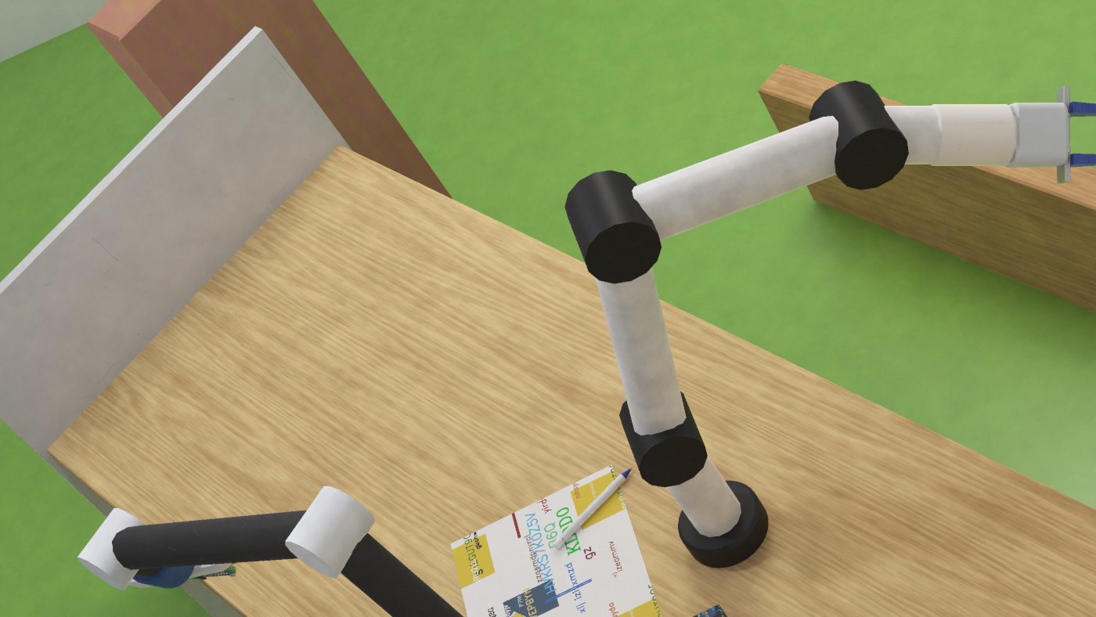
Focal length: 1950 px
closer to viewer point <513, 600> vs point <804, 189> - Point <513, 600>
point <707, 563> observed depth - 2.1 m
depth at the pen seen at <591, 509> - 2.2 m
point <611, 574> distance from lens - 2.2 m
